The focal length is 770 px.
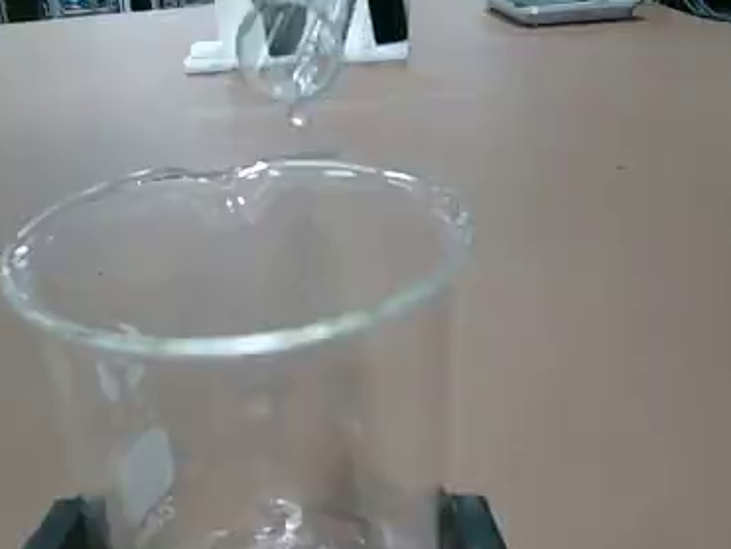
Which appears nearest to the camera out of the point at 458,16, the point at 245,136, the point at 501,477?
the point at 501,477

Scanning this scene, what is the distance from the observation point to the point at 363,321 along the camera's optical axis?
0.15 m

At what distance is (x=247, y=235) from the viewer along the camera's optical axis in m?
0.17

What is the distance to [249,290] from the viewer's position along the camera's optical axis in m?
0.17

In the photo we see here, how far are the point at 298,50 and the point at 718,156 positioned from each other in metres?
0.30

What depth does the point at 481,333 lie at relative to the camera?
280 mm

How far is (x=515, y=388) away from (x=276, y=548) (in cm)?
11.2

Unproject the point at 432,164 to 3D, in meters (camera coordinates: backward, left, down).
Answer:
(-0.452, -0.039, -0.066)

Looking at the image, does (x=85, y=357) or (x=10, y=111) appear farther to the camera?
(x=10, y=111)

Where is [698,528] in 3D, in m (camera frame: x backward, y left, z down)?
(-0.194, -0.081, 0.062)

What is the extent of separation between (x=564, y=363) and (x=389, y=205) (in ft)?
0.40

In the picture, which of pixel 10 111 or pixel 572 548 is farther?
pixel 10 111

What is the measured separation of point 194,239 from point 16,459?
0.11 meters

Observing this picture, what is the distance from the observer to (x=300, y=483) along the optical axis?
0.16m

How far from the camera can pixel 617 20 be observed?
0.87 m

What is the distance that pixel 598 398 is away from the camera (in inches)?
9.55

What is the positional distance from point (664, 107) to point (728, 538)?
0.41 m

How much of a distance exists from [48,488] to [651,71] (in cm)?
57.7

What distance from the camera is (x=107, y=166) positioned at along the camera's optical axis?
1.584 ft

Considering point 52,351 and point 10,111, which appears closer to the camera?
point 52,351

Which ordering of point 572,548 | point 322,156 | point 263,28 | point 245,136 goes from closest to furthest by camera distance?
1. point 572,548
2. point 263,28
3. point 322,156
4. point 245,136

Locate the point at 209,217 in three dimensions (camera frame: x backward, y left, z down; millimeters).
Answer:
(-167, 34, -13)

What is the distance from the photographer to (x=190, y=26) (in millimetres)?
1048
